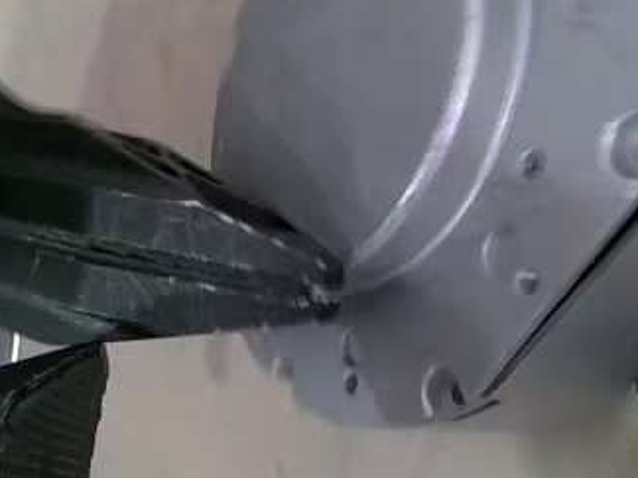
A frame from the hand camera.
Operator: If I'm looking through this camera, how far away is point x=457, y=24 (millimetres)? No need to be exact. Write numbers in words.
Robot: ninety-three millimetres
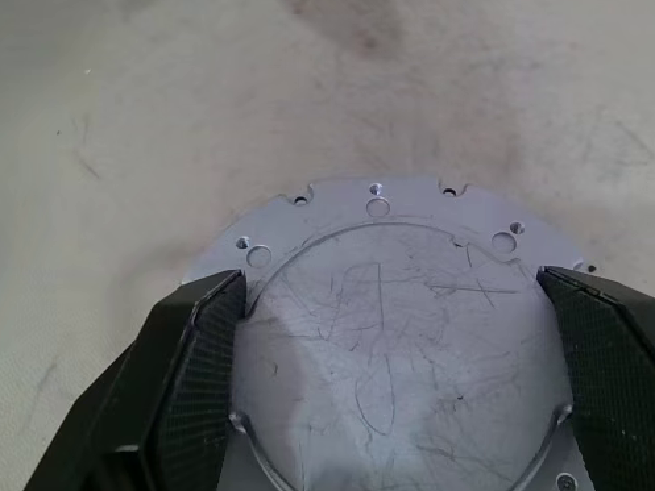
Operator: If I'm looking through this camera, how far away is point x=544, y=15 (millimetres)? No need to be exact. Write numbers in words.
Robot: one hundred sixty-seven millimetres
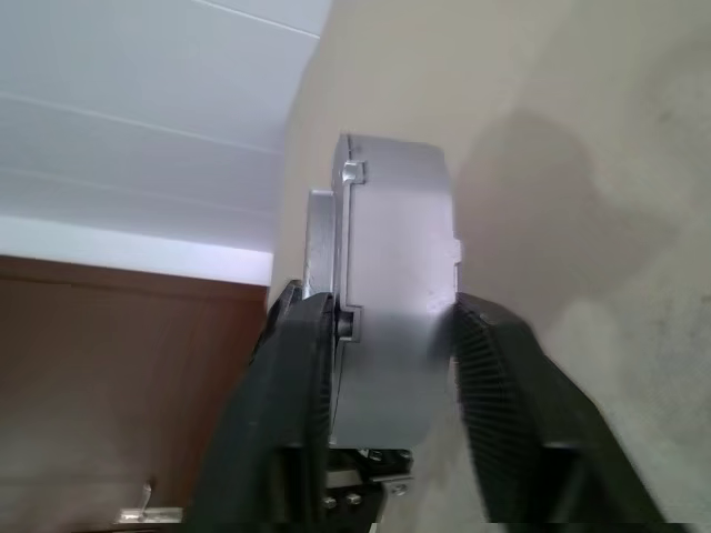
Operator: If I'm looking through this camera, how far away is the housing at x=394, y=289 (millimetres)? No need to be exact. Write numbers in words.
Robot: ninety-three millimetres
